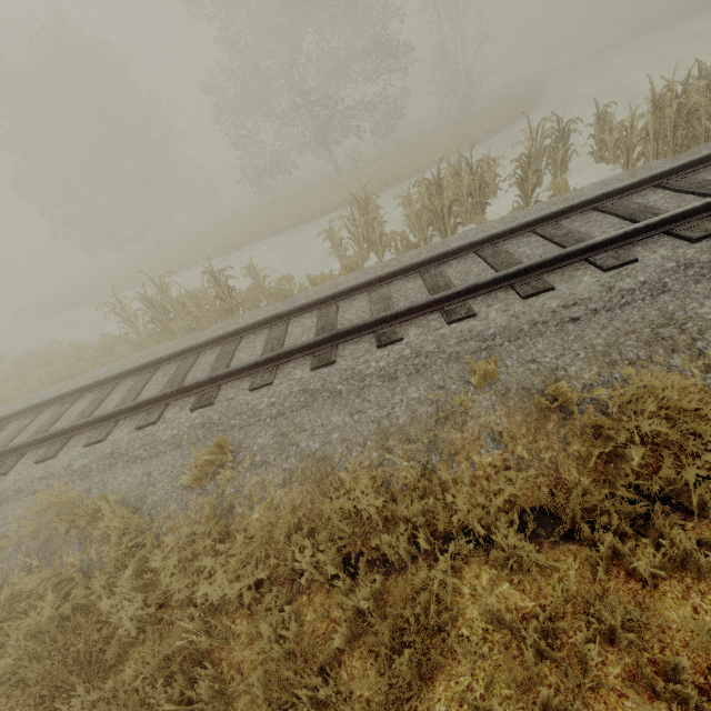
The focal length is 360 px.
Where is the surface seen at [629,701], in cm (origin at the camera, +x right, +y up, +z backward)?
(163, -206, -212)

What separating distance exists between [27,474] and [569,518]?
7560 millimetres

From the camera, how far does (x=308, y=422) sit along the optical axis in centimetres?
440

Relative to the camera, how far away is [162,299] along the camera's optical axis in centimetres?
971

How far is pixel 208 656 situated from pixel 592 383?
435cm

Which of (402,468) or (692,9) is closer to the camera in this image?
(402,468)

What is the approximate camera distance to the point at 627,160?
8.52 meters

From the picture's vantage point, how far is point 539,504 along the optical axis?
3.17 m

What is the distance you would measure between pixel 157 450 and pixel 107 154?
96.6 ft

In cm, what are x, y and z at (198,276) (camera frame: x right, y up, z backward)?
(-803, 406, -1816)

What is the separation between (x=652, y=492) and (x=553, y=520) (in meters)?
0.79

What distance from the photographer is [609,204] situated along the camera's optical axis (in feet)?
18.7

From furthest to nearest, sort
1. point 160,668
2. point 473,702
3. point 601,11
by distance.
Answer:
point 601,11 > point 160,668 > point 473,702

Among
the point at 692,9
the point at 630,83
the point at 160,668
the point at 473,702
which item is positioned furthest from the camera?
the point at 692,9

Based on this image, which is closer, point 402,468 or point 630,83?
point 402,468

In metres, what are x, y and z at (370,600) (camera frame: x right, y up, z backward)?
(0.12, -1.95, -2.83)

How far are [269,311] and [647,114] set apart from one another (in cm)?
903

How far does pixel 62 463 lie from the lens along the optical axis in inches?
219

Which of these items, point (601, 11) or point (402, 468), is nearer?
point (402, 468)
